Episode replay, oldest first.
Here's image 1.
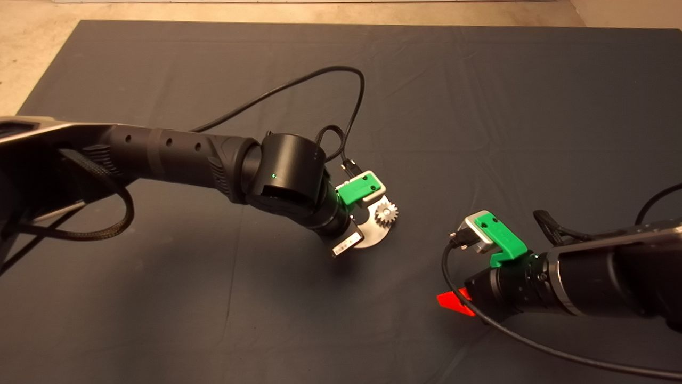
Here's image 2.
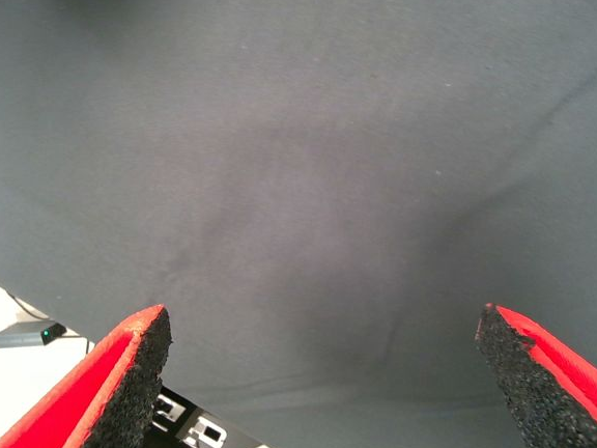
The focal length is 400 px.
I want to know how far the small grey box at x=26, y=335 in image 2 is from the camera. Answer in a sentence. Seen from the camera, the small grey box at x=26, y=335 in image 2 lies at a depth of 1363 mm.
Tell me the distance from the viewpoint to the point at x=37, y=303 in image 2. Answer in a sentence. The distance from the camera to the point at x=37, y=303 in image 2 comes out to 225 mm.
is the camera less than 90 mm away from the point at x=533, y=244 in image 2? no
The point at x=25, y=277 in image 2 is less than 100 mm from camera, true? no
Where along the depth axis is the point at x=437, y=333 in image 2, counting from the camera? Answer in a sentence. Judging by eye, the point at x=437, y=333 in image 2 is 185 mm from the camera.
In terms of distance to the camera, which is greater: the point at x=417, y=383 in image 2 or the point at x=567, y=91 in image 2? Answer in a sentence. Between the point at x=417, y=383 in image 2 and the point at x=567, y=91 in image 2, the one lying at greater depth is the point at x=417, y=383 in image 2.
